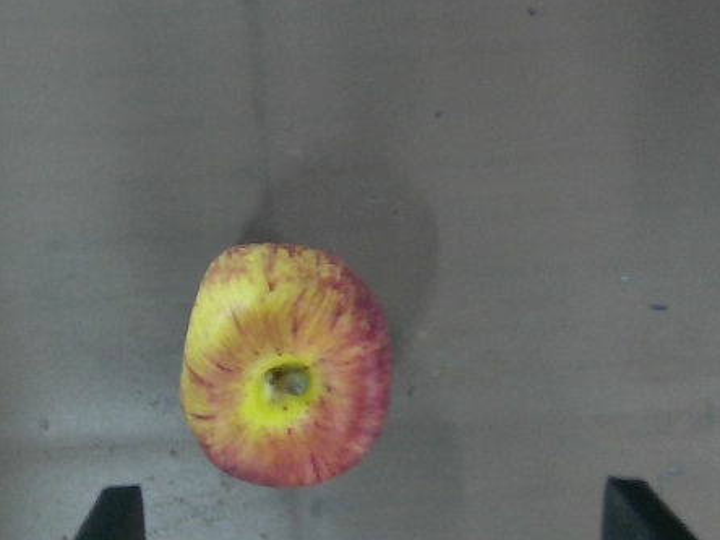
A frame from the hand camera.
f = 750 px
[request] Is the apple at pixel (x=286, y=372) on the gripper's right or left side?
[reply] left
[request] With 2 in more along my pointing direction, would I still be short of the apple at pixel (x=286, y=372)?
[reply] No.
